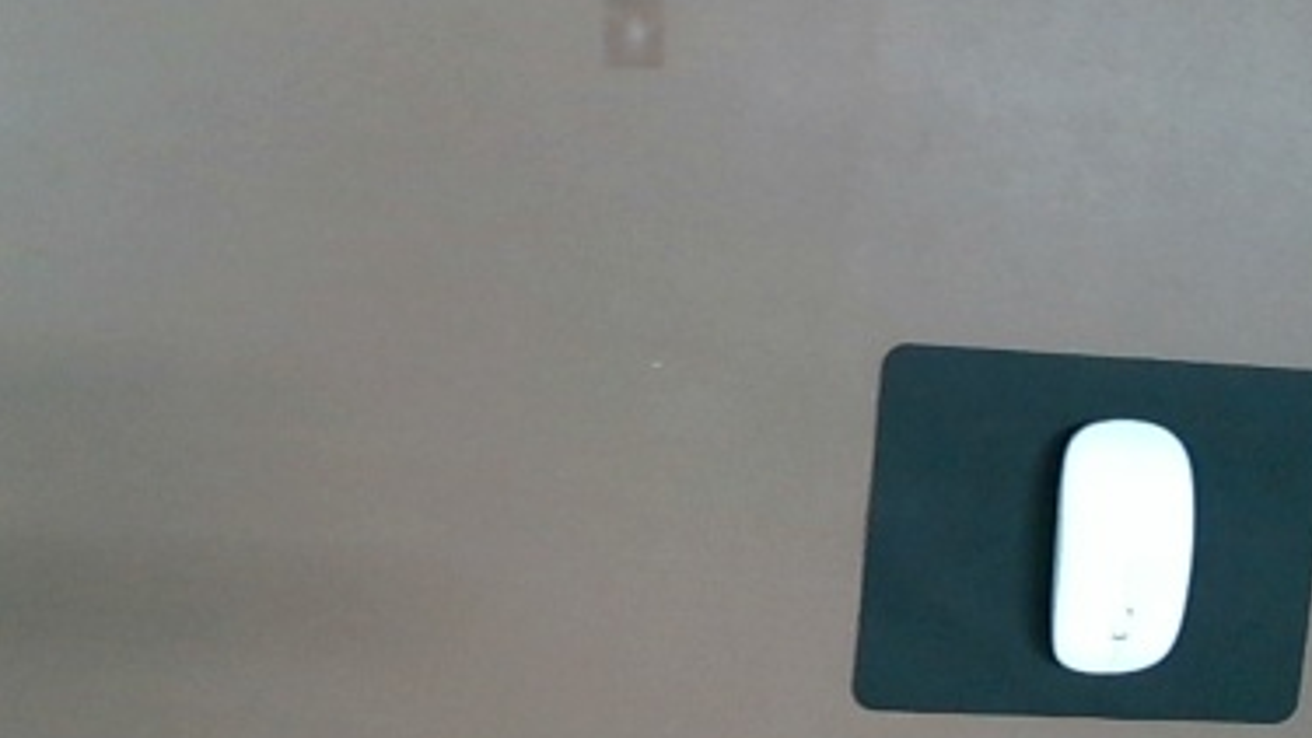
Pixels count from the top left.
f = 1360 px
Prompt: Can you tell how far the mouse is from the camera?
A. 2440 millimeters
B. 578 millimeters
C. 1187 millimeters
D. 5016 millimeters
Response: B

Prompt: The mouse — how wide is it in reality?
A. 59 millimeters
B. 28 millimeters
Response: A

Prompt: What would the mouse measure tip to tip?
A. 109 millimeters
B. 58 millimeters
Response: A

